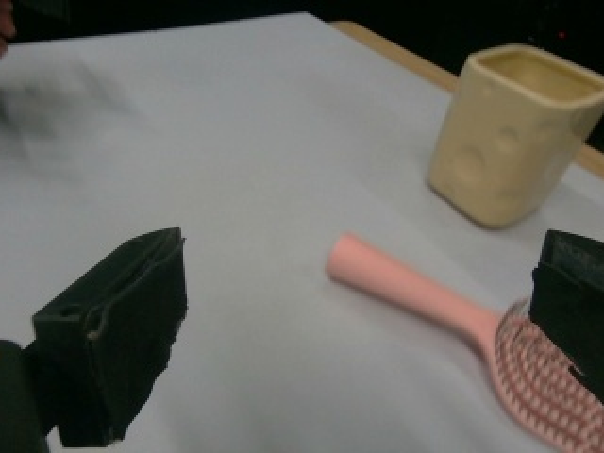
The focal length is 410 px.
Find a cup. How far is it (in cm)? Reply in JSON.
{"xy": [516, 133], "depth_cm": 26.9}
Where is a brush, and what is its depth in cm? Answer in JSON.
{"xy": [446, 302], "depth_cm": 24.2}
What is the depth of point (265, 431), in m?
0.20
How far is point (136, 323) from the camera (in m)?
0.07
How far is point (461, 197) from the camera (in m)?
0.33
